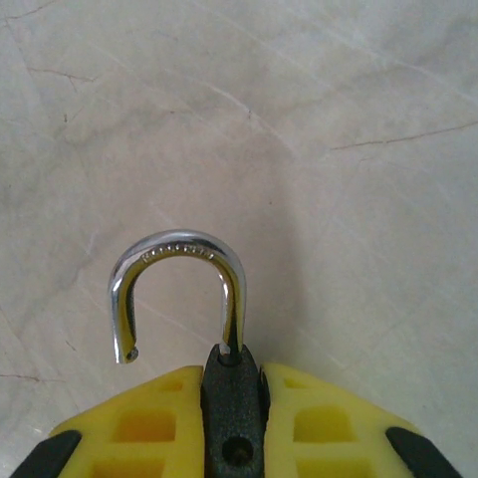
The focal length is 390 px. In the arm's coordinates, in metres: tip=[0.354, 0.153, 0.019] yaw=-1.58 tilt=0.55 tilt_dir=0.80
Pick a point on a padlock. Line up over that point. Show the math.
Padlock: at (232, 408)
Going straight down, the gripper lands at: (243, 375)
Error right in the picture ≈ 0.008 m (measured parallel to the ground, though from here the point appears left of the landing spot)
Error up in the picture ≈ 0.005 m (measured parallel to the ground, though from here the point appears below the landing spot)
Picture right, in the arm's axes = (cos(yaw), sin(yaw)) = (cos(-1.58), sin(-1.58)) = (-0.009, -1.000)
Picture up, in the arm's axes = (-sin(yaw), cos(yaw)) = (1.000, -0.009)
Move = error right · picture right + error up · picture up = 0.008 · (-0.009, -1.000) + 0.005 · (1.000, -0.009) = (0.005, -0.008) m
Goal = tip + move = (0.354, 0.153) + (0.005, -0.008) = (0.359, 0.145) m
Distance to move = √(0.005² + (-0.008)²) = 0.009 m
Lined up before the move (within 0.02 m)? 0.009 < 0.02, so yes
